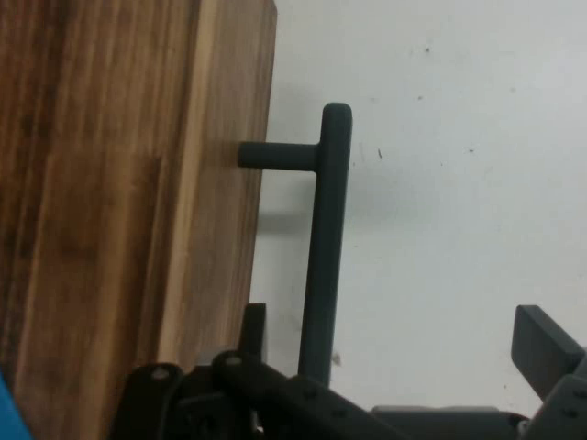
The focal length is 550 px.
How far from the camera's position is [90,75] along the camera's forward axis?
0.727 ft

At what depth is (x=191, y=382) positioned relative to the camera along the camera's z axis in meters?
0.13

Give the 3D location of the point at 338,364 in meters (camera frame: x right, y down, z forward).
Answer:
(0.026, 0.085, 0.327)

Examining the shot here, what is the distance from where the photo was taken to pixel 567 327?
30.9 centimetres

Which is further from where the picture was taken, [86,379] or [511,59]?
[511,59]

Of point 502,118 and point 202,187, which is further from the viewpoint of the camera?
point 502,118

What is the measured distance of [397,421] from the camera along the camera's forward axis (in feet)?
0.35

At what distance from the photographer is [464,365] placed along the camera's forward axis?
0.32 m

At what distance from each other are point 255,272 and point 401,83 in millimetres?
147

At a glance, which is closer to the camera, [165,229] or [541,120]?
[165,229]

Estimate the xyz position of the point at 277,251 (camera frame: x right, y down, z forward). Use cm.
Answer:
(-1.0, 2.0, 34.2)

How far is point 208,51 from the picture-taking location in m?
0.23

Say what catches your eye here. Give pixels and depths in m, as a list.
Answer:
- handle bar (321, 247): 0.262 m

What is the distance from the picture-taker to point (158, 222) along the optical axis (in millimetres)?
212

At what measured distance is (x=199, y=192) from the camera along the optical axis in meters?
0.23

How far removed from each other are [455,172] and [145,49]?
0.19 meters

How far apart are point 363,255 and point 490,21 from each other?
16.0cm

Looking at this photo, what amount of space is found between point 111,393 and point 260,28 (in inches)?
8.11
